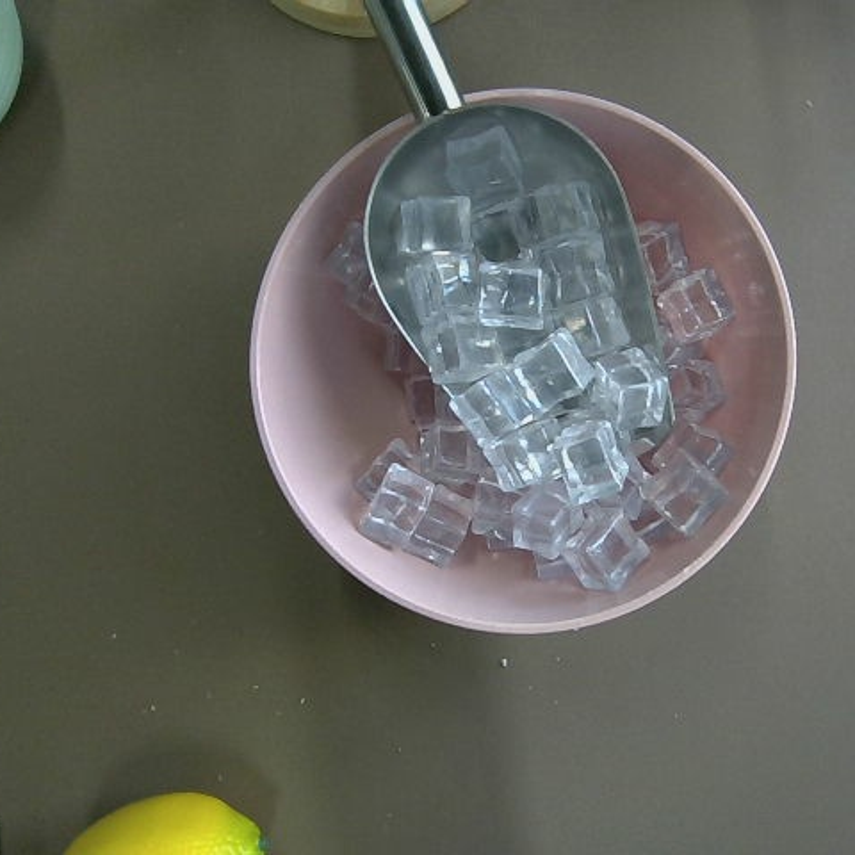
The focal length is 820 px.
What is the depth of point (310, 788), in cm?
39.3
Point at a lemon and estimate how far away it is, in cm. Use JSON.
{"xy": [177, 823], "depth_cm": 35.5}
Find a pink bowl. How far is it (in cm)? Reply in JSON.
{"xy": [326, 405], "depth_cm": 34.2}
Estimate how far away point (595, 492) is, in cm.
30.9
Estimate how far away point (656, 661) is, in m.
0.391
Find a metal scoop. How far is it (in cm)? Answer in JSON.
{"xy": [556, 152], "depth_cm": 30.2}
